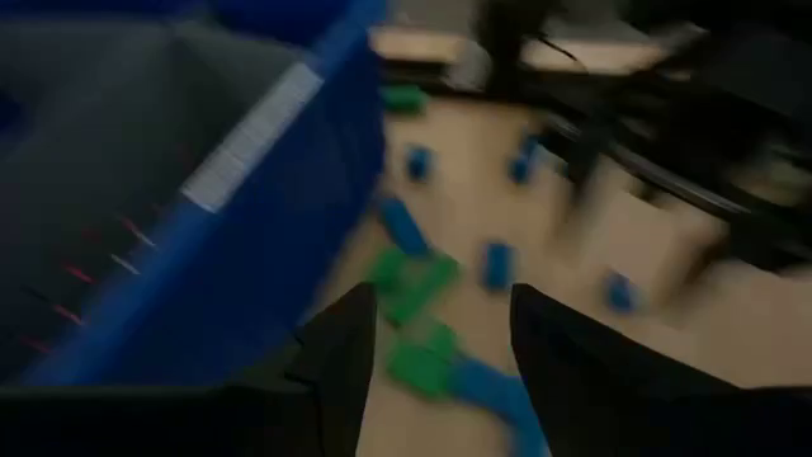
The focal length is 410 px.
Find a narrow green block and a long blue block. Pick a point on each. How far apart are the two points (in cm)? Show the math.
Narrow green block: pixel (410, 302), depth ≈ 41.1 cm
Long blue block: pixel (404, 232), depth ≈ 45.5 cm
Difference in the image plane ≈ 7.0 cm
Depth difference = 45.5 - 41.1 = 4.4 cm
Straight-line distance = √(difference in the image plane² + depth difference²) = √(7.0² + 4.4²) = 8.3 cm
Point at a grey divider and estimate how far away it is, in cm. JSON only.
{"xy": [140, 103], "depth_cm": 35.5}
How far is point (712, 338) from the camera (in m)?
0.37
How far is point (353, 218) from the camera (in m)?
0.43
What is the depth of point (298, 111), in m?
0.26
